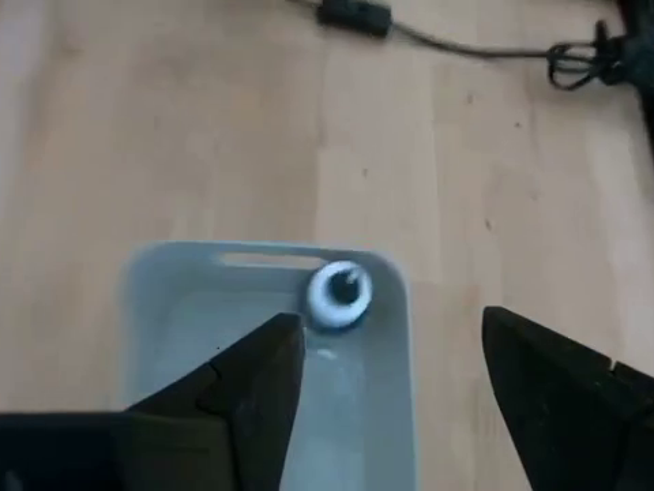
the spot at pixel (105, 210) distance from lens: 293 mm
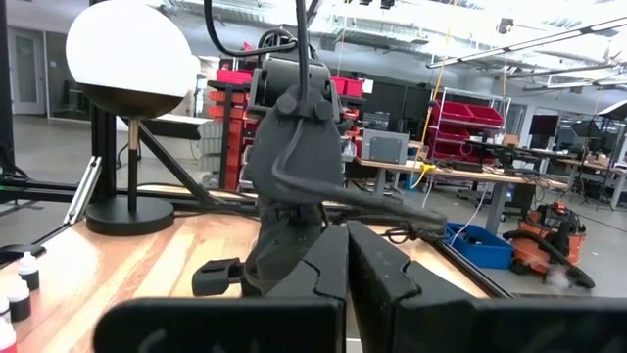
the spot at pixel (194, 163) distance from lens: 3451 mm
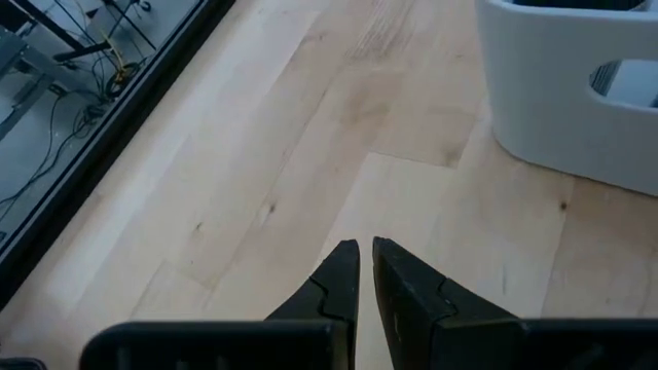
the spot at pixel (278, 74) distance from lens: 244 mm
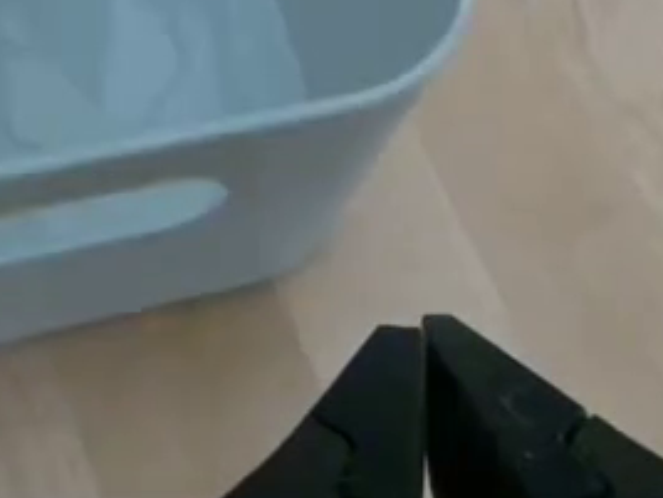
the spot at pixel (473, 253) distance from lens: 179 mm
